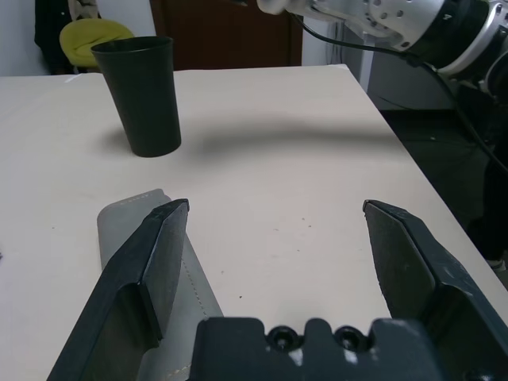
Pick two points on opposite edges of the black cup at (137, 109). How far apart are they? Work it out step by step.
Real size ~ 14.4 cm
Edge pixels: (131, 38), (141, 156)
Size in the image = sqrt((141 - 131)**2 + (156 - 38)**2) = 118 px
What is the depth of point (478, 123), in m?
1.785
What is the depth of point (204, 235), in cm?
25.0
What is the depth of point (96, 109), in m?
0.504
